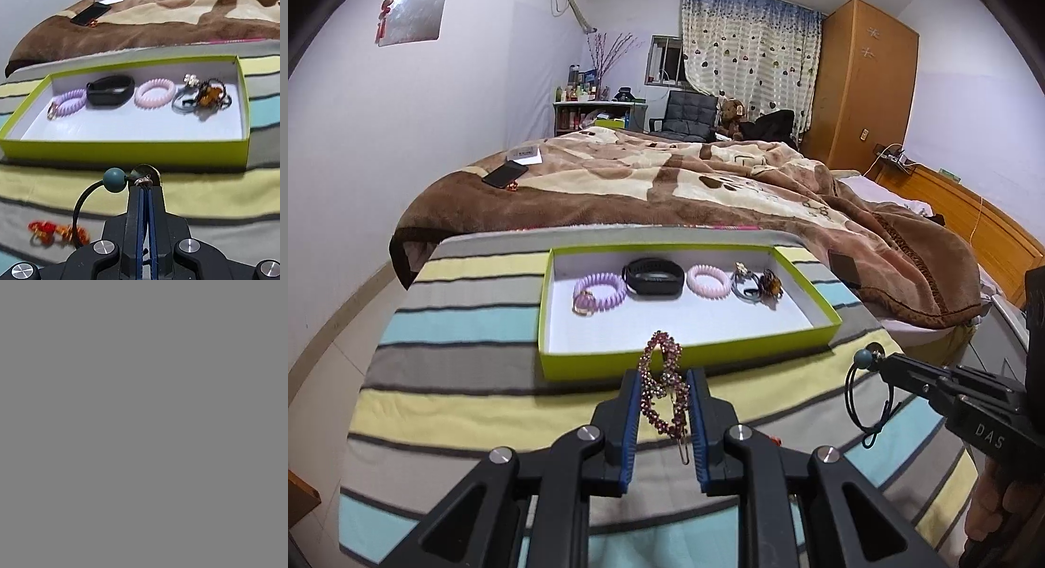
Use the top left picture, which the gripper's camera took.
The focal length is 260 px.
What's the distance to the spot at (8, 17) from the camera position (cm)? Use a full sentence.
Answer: The spot at (8, 17) appears at a camera distance of 134.8 centimetres.
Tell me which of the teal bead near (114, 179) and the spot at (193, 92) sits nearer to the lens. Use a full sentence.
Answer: Comparing the teal bead near (114, 179) with the spot at (193, 92), the nearer to the camera is the teal bead near (114, 179).
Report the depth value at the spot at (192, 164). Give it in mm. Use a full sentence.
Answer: Along the camera's viewing axis, the spot at (192, 164) is 223 millimetres out.
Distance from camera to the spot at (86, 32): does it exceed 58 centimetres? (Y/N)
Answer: Y.
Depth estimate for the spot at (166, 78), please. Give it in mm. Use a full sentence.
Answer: Looking through the camera, the spot at (166, 78) is about 333 millimetres away.
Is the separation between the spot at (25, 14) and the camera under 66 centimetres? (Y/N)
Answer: N.
